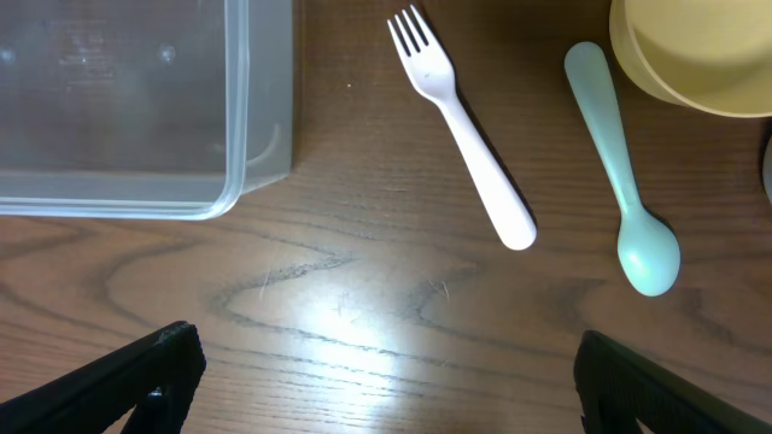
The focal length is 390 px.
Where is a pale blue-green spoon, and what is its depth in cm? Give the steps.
Location: (647, 242)
Opposite edges: (569, 50), (664, 291)
Size in the image = sqrt((664 - 569)**2 + (291 - 50)**2) = 259 px
Physical size ~ 15.7 cm
Distance = focal length * physical size / size in the image = 390 * 15.7 / 259 = 23.6 cm
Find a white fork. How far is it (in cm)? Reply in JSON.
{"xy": [425, 59], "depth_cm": 23.6}
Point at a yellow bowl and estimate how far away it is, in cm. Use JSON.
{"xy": [692, 44], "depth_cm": 22.0}
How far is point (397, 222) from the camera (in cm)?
25.8
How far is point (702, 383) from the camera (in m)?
0.250
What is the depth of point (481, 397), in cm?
27.0
